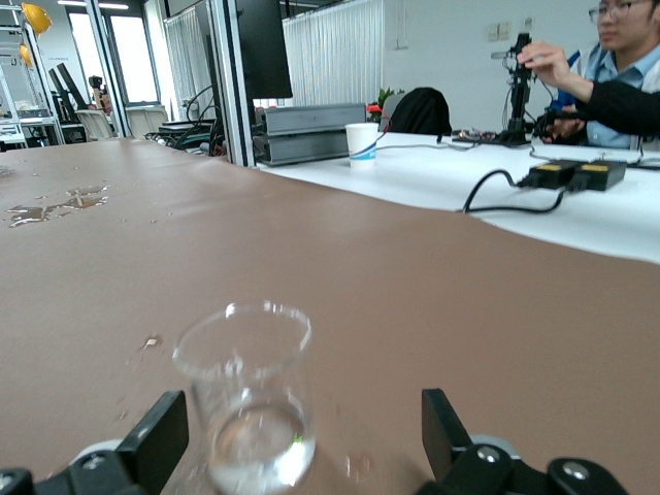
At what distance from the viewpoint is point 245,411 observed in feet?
0.64

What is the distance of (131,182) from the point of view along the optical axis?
0.77m

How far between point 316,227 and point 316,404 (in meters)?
0.28

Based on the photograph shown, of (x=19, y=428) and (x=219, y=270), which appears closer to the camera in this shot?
(x=19, y=428)

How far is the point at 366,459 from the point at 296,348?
88 mm

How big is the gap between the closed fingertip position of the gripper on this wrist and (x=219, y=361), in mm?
89

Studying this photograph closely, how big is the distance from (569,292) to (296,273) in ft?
0.69

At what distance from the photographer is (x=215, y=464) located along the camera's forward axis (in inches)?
6.54

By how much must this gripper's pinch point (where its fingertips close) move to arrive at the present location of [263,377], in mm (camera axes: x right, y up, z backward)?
(-27, -11, -54)

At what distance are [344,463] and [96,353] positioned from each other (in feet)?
0.57

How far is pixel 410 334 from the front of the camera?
248mm

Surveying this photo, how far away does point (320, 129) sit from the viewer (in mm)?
913

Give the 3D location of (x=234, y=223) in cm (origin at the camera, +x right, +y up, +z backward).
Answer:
(-11.8, 3.1, -48.1)

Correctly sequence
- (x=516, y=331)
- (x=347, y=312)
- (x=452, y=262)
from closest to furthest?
(x=516, y=331), (x=347, y=312), (x=452, y=262)

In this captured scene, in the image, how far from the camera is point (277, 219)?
485mm

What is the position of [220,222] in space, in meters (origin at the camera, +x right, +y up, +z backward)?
(-0.137, 0.033, -0.489)

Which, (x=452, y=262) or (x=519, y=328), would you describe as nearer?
(x=519, y=328)

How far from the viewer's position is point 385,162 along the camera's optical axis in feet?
2.86

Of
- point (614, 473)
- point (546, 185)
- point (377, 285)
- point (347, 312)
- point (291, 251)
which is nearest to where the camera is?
point (614, 473)

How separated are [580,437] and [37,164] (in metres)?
1.32

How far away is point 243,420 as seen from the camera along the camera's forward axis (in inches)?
7.43

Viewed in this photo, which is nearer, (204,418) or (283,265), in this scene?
(204,418)

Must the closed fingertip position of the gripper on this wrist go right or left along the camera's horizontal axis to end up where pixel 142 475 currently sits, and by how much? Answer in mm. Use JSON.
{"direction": "left", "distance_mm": 43}

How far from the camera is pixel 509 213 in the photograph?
19.08 inches

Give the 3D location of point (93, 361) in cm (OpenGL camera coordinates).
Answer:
(-14.4, -6.8, -23.9)

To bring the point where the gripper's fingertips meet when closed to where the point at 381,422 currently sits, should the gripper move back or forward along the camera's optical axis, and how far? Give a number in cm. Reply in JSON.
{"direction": "forward", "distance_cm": 2.0}

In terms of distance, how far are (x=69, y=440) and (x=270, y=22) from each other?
1121mm
